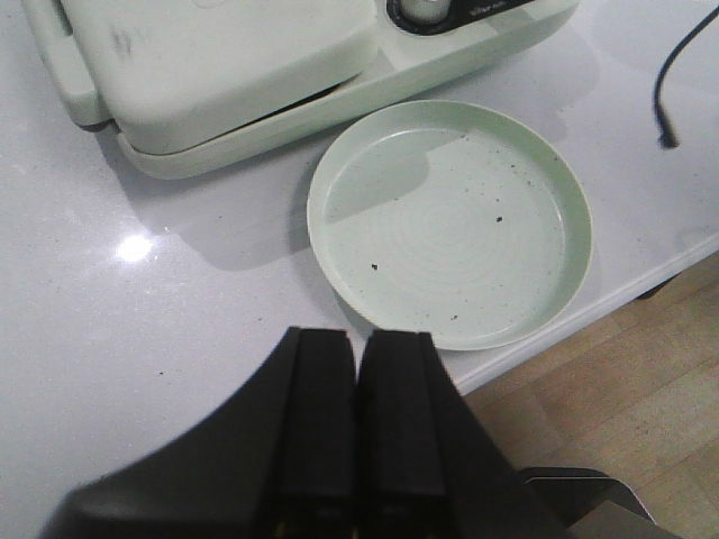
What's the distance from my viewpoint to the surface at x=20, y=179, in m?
The camera sees the surface at x=20, y=179 at a depth of 0.374 metres.
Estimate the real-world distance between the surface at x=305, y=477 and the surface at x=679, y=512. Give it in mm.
The straight-line distance between the surface at x=305, y=477 and the surface at x=679, y=512 is 1158 millimetres.
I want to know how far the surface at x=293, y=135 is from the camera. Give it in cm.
The depth of the surface at x=293, y=135 is 36.0 centimetres.
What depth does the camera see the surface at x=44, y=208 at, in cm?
From where the picture was taken, the surface at x=44, y=208 is about 36.6 centimetres away.
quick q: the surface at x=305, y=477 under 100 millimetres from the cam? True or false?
True.
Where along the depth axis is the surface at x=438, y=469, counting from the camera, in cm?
The surface at x=438, y=469 lies at roughly 7.5 centimetres from the camera.
